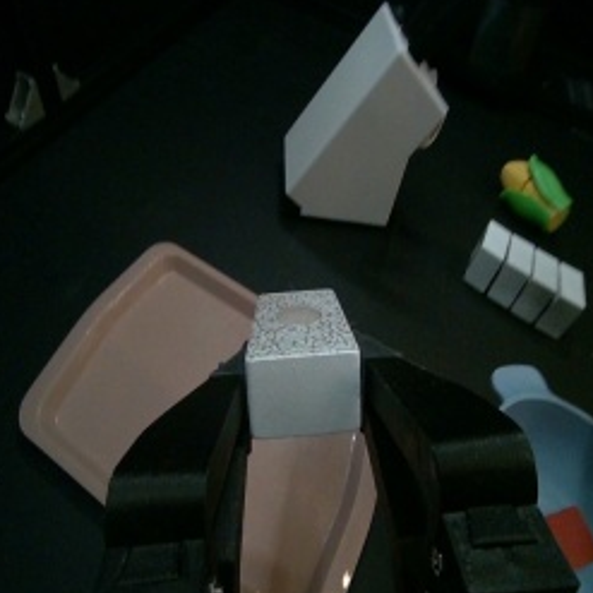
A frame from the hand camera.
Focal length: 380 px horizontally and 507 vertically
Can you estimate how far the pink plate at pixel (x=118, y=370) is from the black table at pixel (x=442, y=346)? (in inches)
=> 10.2 in
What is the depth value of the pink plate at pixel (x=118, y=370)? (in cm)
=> 26.7 cm
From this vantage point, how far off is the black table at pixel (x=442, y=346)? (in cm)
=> 32.2 cm
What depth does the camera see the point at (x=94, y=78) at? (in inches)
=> 16.9 in
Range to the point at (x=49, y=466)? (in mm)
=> 231 mm
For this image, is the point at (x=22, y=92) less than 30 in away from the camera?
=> yes
